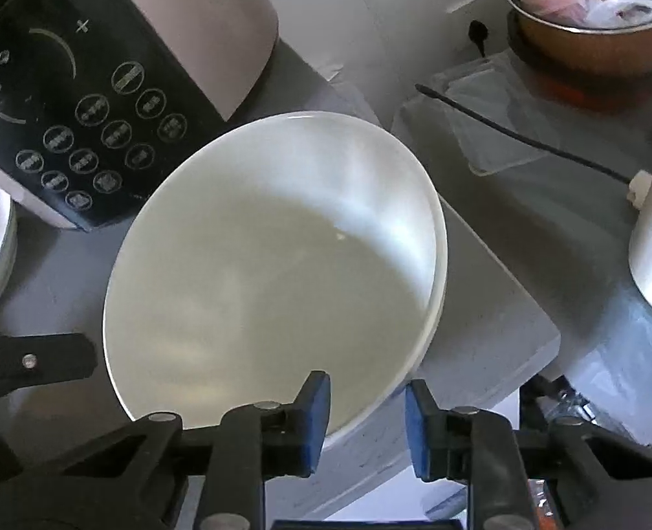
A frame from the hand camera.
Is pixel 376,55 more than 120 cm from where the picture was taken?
No
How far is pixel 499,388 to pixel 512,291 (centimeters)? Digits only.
5
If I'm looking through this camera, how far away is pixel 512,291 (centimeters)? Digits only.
23
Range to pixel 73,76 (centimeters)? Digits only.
22
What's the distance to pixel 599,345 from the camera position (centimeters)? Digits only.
47
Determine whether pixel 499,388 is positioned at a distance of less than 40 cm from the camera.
Yes
